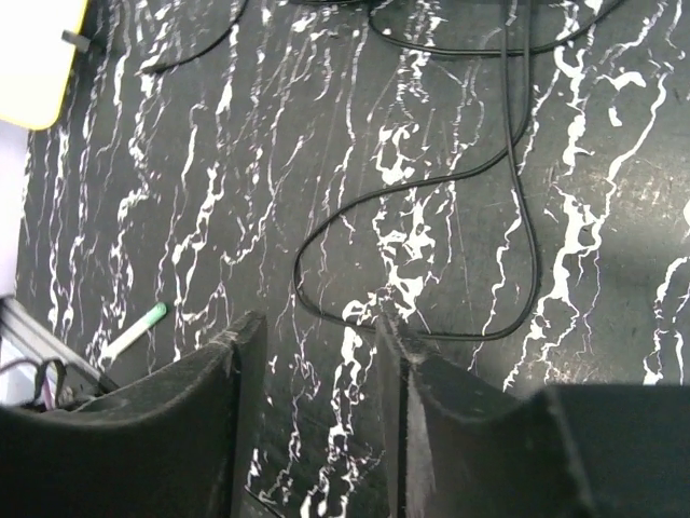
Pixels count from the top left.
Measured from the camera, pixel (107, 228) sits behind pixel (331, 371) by 16.8 cm.
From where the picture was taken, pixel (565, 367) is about 28.3 cm away.
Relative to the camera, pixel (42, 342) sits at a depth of 65.0 cm.
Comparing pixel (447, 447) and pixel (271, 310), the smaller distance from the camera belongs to pixel (447, 447).
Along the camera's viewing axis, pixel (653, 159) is 25.5 cm out.
